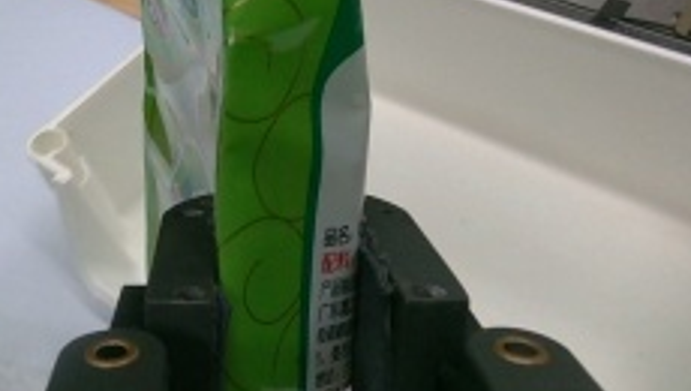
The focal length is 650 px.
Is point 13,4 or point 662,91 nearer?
point 662,91

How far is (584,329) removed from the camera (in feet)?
1.01

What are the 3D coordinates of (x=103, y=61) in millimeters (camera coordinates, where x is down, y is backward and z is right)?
(-93, -437, -167)

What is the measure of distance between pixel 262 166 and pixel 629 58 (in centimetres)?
27.1

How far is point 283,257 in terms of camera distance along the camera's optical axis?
0.266 ft

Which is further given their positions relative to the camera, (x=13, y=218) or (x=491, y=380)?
(x=13, y=218)

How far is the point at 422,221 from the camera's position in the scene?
0.35m

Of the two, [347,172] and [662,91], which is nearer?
[347,172]

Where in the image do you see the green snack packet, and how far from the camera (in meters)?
[283, 97], 0.076 meters

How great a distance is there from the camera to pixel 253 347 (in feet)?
0.27

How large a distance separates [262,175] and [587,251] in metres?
0.28

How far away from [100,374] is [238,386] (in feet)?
0.08

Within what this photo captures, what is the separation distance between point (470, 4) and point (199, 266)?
0.911 ft

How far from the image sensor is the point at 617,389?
0.949ft

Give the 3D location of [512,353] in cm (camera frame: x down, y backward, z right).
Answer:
(1.8, -7.7, 1.9)

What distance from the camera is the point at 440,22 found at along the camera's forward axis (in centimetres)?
34.6

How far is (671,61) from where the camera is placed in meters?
0.30

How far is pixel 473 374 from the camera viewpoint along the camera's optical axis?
0.07m
